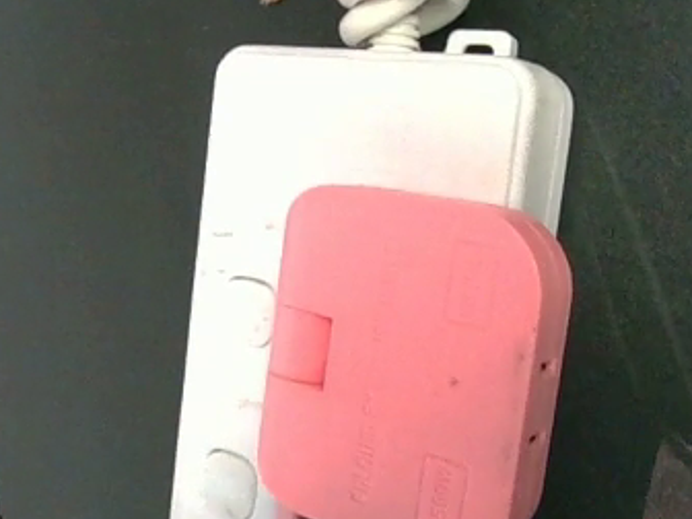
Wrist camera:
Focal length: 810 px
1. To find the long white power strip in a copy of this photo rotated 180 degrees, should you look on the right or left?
left
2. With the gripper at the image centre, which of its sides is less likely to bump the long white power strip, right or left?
left
